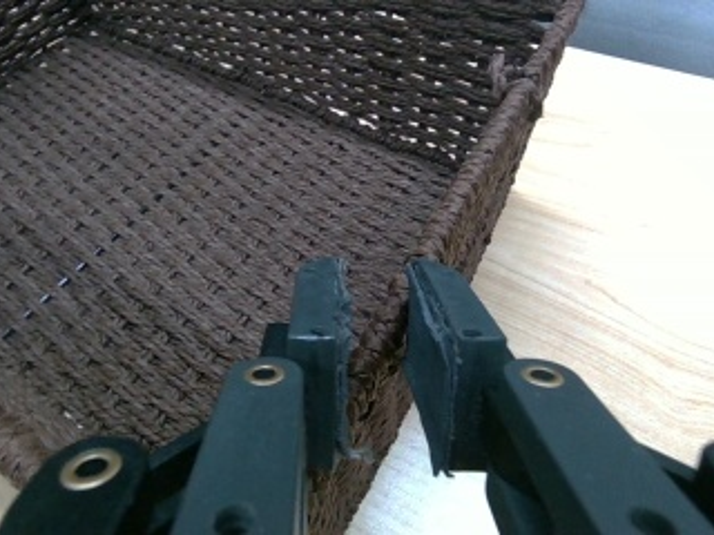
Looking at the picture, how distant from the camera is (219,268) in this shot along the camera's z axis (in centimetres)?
25.2

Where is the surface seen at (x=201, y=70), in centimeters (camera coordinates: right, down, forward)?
(-11.7, -14.9, 36.0)

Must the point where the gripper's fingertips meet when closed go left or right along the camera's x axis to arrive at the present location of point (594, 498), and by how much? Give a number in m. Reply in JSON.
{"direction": "right", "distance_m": 0.021}

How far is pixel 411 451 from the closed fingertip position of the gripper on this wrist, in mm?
121

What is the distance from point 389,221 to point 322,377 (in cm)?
20.0

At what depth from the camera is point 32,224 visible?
0.268 meters

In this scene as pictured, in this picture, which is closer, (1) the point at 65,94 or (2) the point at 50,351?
(2) the point at 50,351

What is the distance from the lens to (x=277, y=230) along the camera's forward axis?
26.8 centimetres

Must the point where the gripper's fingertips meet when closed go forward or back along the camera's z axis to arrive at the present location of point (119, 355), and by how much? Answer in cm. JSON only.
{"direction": "forward", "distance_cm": 10.8}

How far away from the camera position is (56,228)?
26.6 centimetres

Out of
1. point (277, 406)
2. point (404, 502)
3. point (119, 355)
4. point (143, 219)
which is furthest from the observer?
point (143, 219)

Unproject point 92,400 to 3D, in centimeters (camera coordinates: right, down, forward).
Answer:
(-11.6, 5.9, 20.7)

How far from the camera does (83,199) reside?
11.04 inches

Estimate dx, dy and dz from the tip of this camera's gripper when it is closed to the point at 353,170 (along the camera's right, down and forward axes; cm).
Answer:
(-0.6, -6.5, 18.3)

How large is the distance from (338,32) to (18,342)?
0.789ft

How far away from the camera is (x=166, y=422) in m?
0.203

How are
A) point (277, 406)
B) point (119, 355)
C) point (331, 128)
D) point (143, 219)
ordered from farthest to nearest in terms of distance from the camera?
point (331, 128) > point (143, 219) > point (119, 355) > point (277, 406)

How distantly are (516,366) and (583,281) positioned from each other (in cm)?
21.2

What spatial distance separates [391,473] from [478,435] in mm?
136

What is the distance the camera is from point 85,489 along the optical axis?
0.174ft

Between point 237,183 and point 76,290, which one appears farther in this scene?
point 237,183

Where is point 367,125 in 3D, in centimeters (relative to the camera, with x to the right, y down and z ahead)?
(0.6, -9.1, 31.2)

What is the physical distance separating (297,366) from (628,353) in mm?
218

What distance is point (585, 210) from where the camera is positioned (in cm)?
29.5

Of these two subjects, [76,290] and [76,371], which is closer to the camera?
[76,371]

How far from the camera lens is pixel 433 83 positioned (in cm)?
27.4

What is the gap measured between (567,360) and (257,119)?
0.785ft
